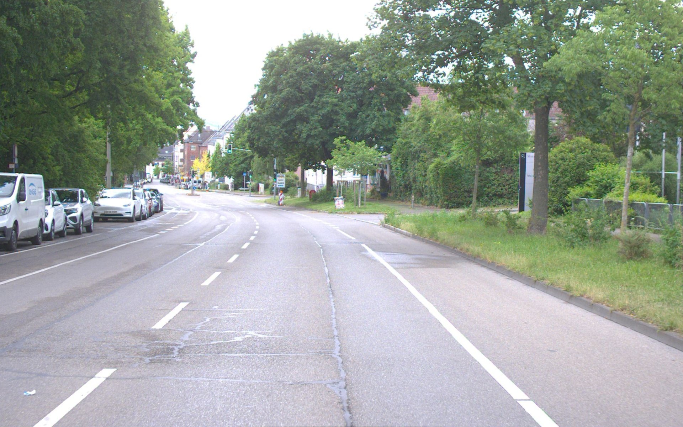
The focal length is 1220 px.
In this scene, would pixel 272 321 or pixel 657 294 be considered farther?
pixel 657 294

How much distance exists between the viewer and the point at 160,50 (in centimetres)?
4540

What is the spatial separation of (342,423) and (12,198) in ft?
75.6

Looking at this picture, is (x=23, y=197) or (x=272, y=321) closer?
(x=272, y=321)

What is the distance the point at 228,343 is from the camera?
40.2 feet

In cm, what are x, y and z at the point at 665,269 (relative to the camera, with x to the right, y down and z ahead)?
(512, 94, 1916)

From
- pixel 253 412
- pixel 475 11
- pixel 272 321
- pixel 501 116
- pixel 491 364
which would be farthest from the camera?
pixel 501 116

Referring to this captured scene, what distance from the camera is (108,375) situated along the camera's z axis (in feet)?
33.2

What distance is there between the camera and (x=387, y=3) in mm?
30296

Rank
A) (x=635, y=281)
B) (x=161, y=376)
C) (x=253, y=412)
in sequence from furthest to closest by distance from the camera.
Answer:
1. (x=635, y=281)
2. (x=161, y=376)
3. (x=253, y=412)

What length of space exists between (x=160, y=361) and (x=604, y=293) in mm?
7463

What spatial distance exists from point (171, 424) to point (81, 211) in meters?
33.0

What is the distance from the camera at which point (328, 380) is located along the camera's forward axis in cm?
991

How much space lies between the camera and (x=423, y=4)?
108 feet

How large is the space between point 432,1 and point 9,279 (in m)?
13.0

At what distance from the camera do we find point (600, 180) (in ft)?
161

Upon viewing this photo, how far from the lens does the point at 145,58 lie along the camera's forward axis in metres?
45.0

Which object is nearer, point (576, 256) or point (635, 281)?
point (635, 281)

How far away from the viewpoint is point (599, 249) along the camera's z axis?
24.0 m

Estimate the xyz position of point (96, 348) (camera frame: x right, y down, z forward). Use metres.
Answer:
(-2.35, 1.34, 11.83)

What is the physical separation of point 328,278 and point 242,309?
570 centimetres

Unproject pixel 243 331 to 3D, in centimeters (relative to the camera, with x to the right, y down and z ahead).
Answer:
(-106, 133, 1343)

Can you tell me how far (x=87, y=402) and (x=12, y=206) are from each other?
21.4m
